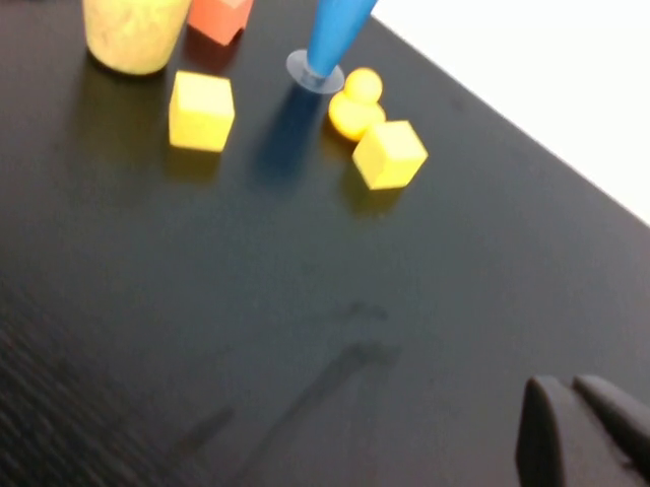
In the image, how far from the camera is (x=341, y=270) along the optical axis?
409 mm

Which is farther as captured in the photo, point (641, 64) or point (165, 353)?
point (641, 64)

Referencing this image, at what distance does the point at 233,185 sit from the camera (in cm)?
41.8

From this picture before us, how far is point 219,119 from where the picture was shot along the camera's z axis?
0.411 meters

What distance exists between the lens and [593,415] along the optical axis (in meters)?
0.097

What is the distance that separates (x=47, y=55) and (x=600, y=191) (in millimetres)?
487

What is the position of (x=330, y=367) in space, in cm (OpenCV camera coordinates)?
(0.8, 6.9, 36.0)

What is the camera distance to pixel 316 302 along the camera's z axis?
38.5 centimetres

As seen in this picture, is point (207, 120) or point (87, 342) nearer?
point (87, 342)

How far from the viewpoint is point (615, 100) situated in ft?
1.919

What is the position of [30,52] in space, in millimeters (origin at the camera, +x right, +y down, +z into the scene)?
(-195, -136, 422)

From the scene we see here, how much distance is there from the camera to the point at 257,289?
373 mm

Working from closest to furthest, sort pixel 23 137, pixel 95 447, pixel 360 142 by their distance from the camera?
pixel 95 447, pixel 23 137, pixel 360 142

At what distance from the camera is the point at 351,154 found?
0.485m

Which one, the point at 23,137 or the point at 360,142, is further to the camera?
the point at 360,142

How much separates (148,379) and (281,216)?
15.0 cm

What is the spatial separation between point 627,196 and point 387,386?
15.50 inches

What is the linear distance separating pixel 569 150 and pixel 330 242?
1.104 ft

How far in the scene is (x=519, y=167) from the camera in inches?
22.07

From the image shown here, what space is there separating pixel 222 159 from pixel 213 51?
11.9 cm

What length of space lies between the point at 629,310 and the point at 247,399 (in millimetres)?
339

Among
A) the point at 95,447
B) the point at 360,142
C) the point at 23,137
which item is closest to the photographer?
the point at 95,447

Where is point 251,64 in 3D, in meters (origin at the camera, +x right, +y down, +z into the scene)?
(-0.054, -0.153, 0.505)
